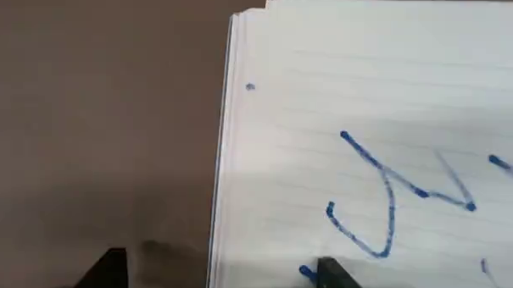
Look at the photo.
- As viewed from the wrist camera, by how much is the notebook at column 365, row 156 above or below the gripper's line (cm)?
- 4.9 centimeters up relative to the gripper axis.
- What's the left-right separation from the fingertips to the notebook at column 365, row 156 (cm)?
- Best guess: 5.9 centimeters to the right.
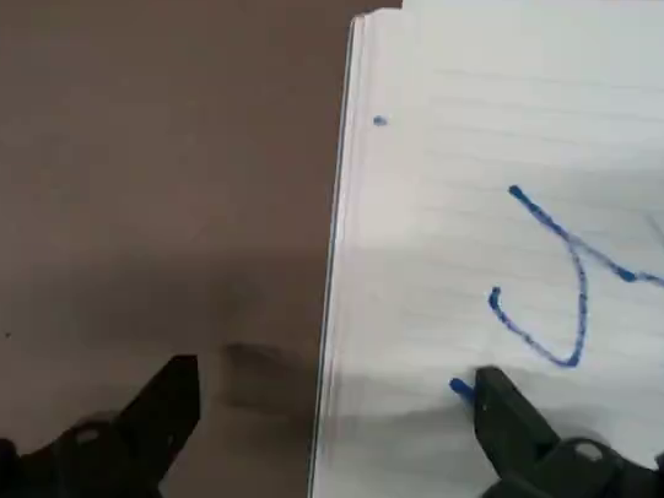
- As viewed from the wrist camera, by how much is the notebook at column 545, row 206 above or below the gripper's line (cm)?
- 5.4 centimeters up relative to the gripper axis.
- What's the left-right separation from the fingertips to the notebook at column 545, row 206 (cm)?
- Best guess: 6.0 centimeters to the right.
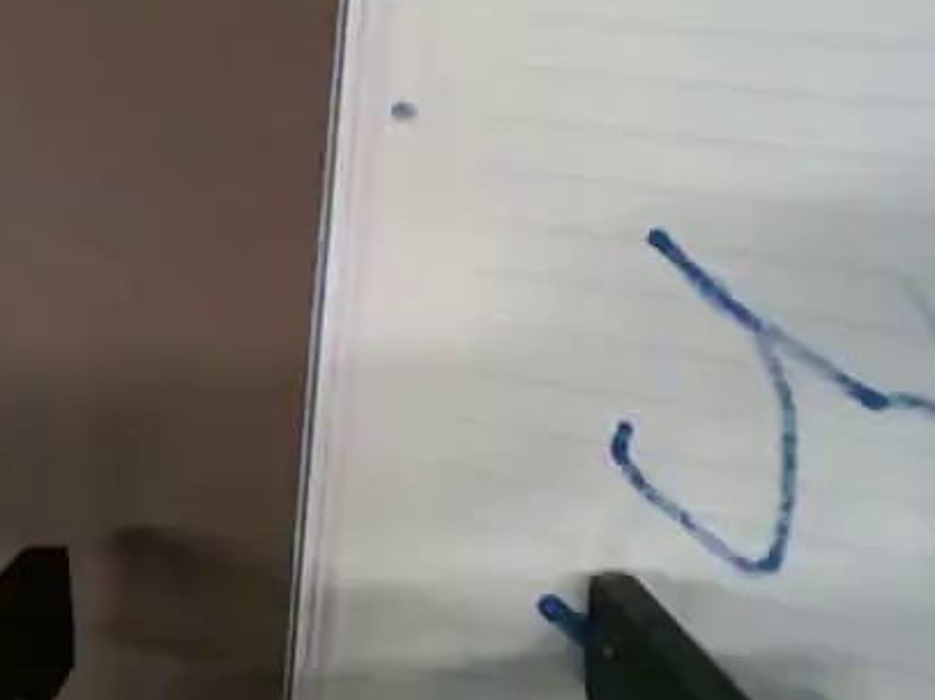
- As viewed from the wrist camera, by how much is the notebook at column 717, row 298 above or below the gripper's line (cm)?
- 4.9 centimeters up relative to the gripper axis.
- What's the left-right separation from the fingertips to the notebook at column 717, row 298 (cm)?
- Best guess: 5.9 centimeters to the right.
